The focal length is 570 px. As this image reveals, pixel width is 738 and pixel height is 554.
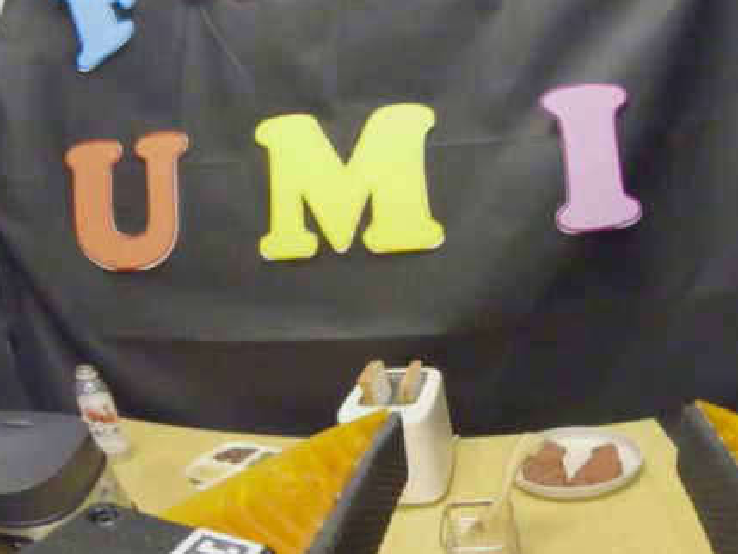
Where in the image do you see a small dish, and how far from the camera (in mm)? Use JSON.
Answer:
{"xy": [229, 460], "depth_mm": 868}

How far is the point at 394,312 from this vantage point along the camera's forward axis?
103.9 centimetres

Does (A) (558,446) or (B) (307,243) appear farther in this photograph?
(B) (307,243)

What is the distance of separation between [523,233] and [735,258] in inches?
17.05

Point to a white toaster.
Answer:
[410,430]

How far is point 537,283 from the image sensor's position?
39.08 inches

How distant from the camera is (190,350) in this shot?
1099 millimetres

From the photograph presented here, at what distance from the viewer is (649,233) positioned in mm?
962

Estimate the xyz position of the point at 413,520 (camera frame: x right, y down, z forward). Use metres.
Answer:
(0.035, 0.361, 0.664)

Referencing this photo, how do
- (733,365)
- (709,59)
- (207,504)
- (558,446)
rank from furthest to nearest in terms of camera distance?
(733,365), (709,59), (558,446), (207,504)

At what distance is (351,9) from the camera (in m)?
0.988

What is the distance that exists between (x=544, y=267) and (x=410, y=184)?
0.997 feet

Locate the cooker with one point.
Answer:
(11, 465)

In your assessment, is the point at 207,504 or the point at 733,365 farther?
the point at 733,365

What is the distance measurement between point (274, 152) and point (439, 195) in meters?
0.335

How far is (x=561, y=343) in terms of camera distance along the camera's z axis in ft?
3.341

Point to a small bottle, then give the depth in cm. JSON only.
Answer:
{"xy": [97, 408], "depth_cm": 82.4}

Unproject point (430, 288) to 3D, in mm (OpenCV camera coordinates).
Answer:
(113, 24, 1025)

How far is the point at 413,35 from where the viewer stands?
0.978 meters

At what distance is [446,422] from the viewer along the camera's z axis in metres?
0.811

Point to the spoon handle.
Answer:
[511,472]

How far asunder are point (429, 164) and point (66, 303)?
87.9 centimetres
